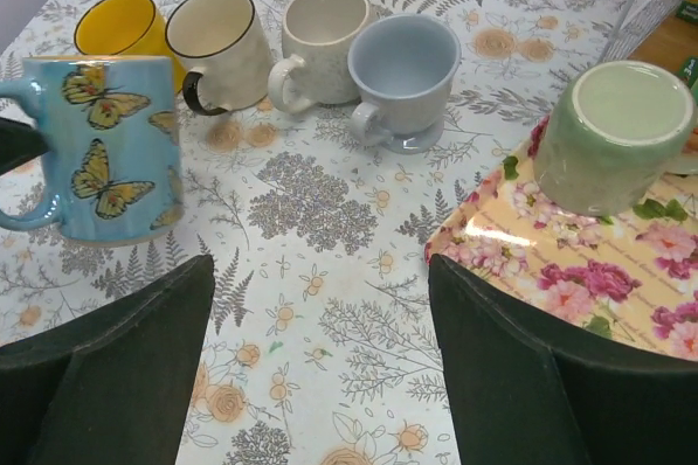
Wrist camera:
From the end effector fingertips to the floral tray at (x=619, y=275) it is 11.5 in.
